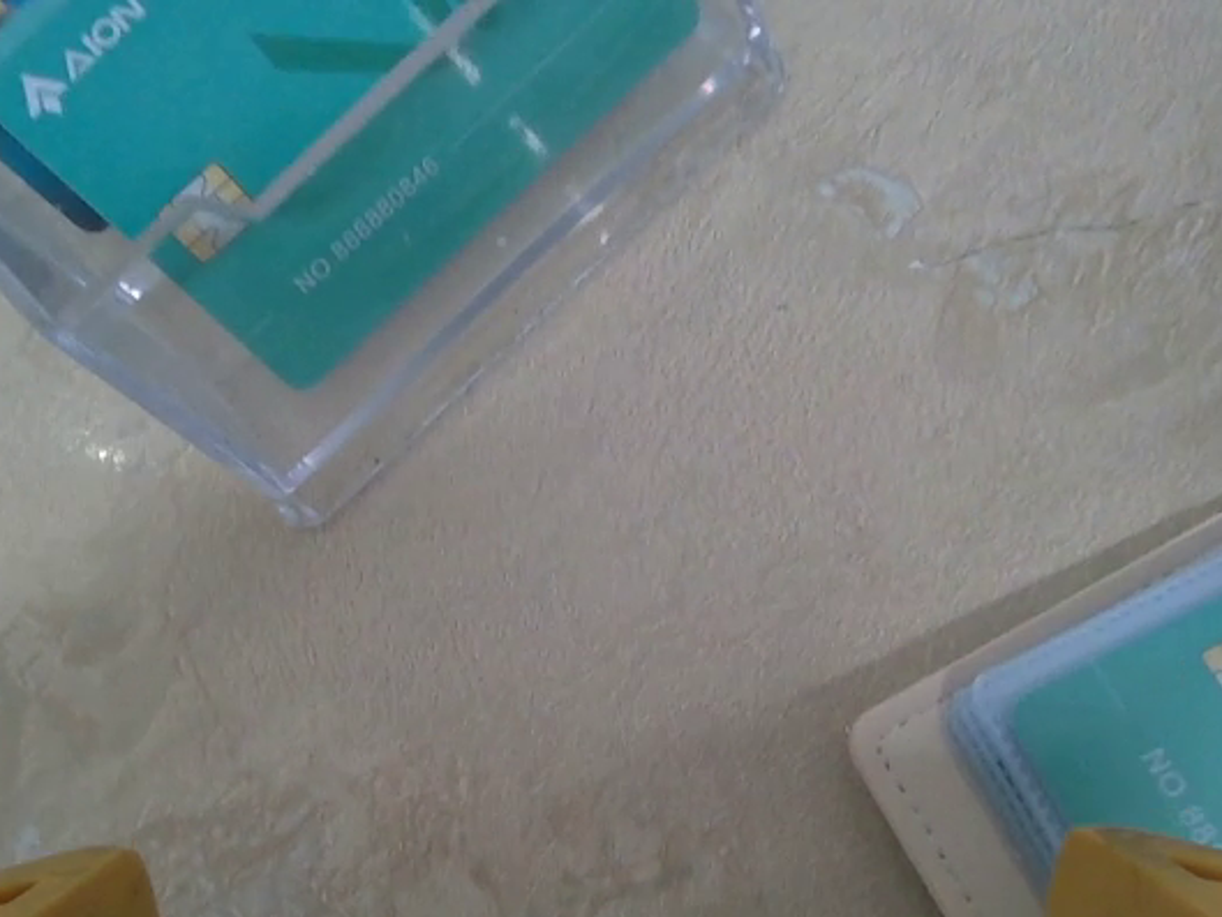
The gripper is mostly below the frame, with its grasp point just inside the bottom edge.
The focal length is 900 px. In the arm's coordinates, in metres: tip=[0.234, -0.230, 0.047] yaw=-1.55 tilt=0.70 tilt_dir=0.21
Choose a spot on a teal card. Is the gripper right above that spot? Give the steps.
Teal card: pixel (1190, 733)
Spot straight below the gripper: (629, 848)
Gap right in the picture: about 0.067 m
Gap up in the picture: about 0.016 m
Picture right, in the arm's axes = (cos(yaw), sin(yaw)) = (cos(-1.55), sin(-1.55)) = (0.021, -1.000)
Picture up, in the arm's axes = (-sin(yaw), cos(yaw)) = (1.000, 0.021)
Move = gap right * picture right + gap up * picture up = 0.067 * (0.021, -1.000) + 0.016 * (1.000, 0.021) = (0.017, -0.067) m
Target = tip + move = (0.234, -0.230) + (0.017, -0.067) = (0.251, -0.297) m
Length of the move = sqrt(0.017^2 + (-0.067)^2) = 0.069 m
Lined up (within 0.02 m)? 0.069 >= 0.02, so no
